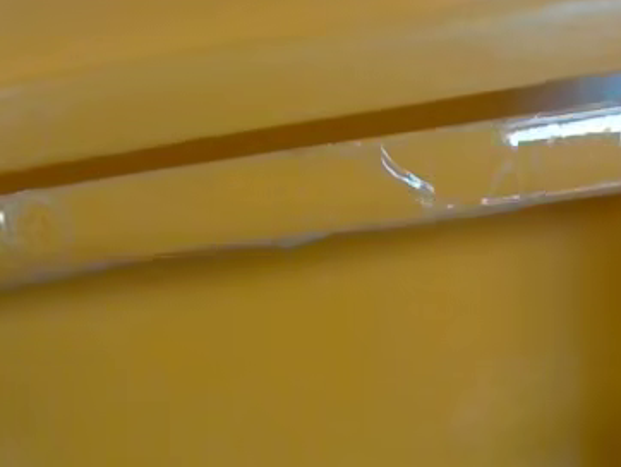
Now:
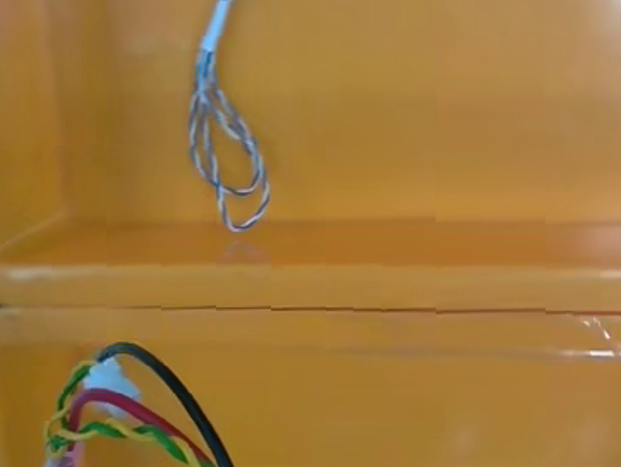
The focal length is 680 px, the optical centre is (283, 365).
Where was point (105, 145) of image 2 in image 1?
out of view
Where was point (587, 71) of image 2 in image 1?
out of view
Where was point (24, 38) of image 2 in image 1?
out of view
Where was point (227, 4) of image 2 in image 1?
out of view
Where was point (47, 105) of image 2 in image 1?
out of view
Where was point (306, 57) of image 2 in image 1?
out of view
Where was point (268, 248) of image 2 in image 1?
out of view
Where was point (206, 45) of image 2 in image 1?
out of view
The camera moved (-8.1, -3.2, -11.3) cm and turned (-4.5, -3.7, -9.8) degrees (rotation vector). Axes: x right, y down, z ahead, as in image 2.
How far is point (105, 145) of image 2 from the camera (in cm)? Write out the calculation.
Same point in image 1: out of view, so can't triangulate
Depth by eye ≈ 28.6 cm
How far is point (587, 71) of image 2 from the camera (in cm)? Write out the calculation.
Same point in image 1: out of view, so can't triangulate
Depth by eye ≈ 25.9 cm
